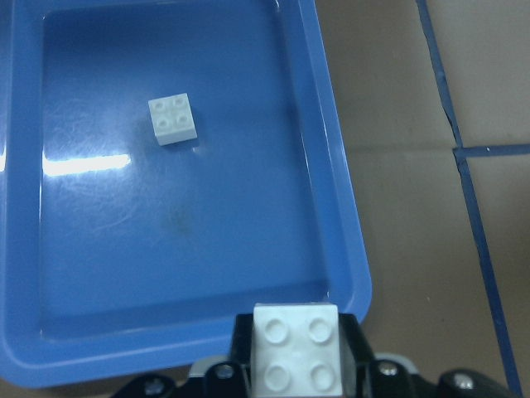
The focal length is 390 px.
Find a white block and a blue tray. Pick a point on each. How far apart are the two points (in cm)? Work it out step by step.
White block: pixel (171, 118), depth: about 30.9 cm
Blue tray: pixel (137, 242), depth: about 30.1 cm
Difference across the image: about 10.2 cm
Depth difference = 30.9 - 30.1 = 0.8 cm
Straight-line distance = sqrt(difference across the image^2 + depth difference^2) = sqrt(10.2^2 + 0.8^2) = 10.2 cm
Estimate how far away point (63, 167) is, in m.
0.313
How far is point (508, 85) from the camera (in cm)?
36.2
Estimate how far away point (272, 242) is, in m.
0.308
